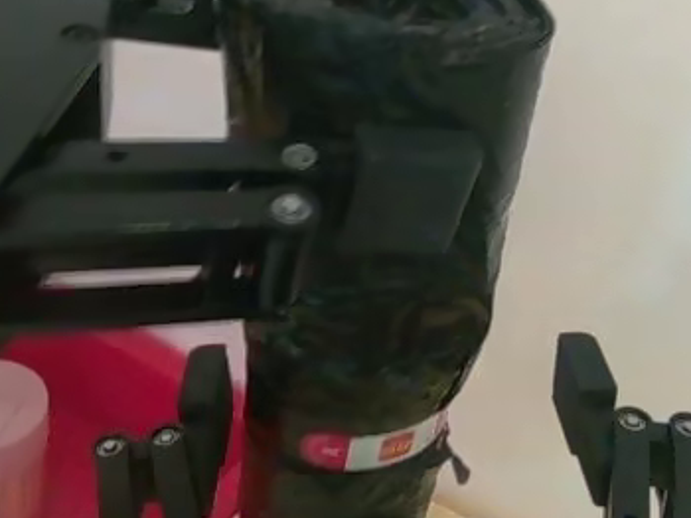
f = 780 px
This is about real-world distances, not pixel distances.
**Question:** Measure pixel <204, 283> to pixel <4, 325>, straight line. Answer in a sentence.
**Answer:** My estimate is 26 mm.

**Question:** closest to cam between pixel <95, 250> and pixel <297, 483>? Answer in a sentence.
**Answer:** Pixel <95, 250> is closest.

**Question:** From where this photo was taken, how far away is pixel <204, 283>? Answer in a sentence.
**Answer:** The camera is 109 mm from pixel <204, 283>.

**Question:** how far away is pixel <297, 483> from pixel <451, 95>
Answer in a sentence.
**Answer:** The distance is about 88 mm.

